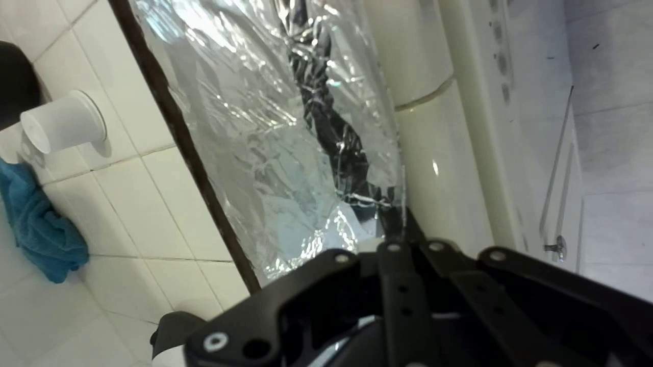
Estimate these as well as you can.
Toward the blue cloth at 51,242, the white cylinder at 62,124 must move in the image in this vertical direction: down.
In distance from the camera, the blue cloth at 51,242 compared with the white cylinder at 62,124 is farther.
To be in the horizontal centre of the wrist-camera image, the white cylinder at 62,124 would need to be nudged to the right.
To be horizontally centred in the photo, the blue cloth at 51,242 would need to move right.
